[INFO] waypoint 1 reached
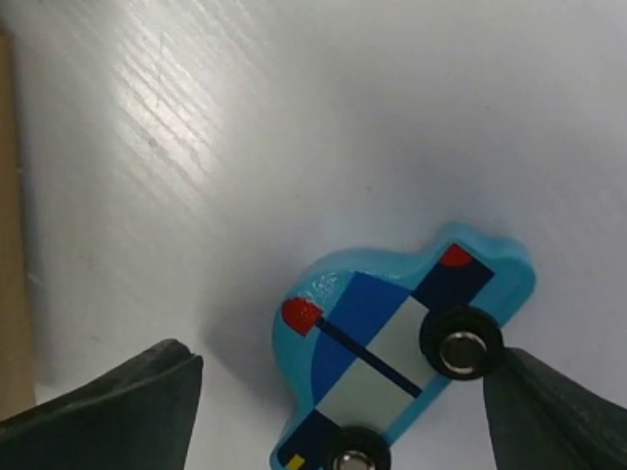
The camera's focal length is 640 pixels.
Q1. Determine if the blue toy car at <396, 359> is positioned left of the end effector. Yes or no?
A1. no

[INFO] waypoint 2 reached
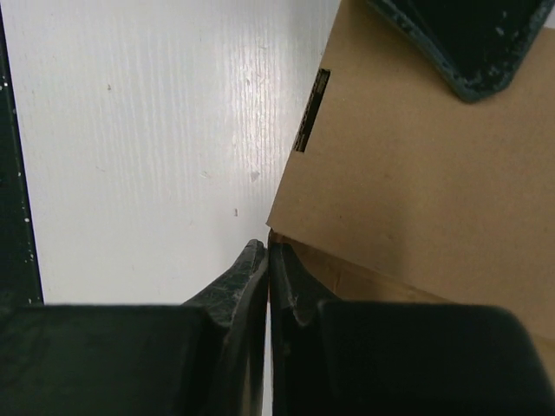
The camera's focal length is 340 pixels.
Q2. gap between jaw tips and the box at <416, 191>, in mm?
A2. 65 millimetres

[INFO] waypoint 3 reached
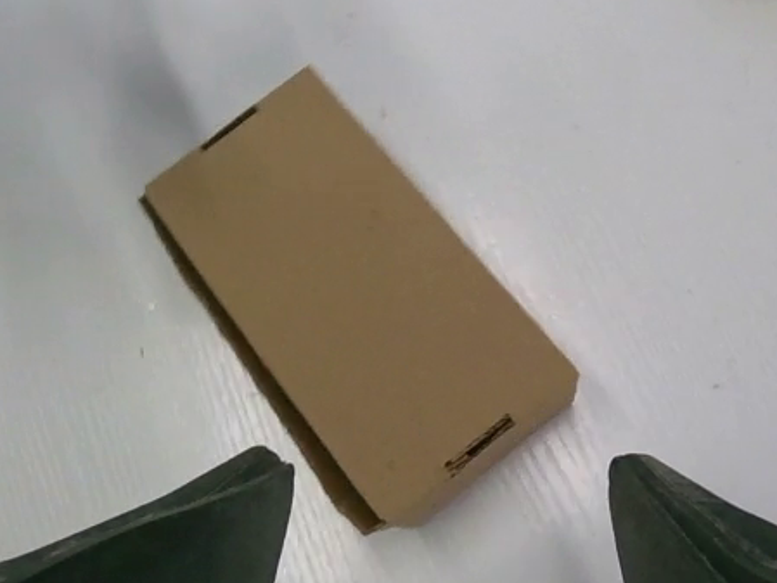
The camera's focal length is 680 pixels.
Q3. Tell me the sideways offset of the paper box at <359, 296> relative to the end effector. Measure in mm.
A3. 37 millimetres left

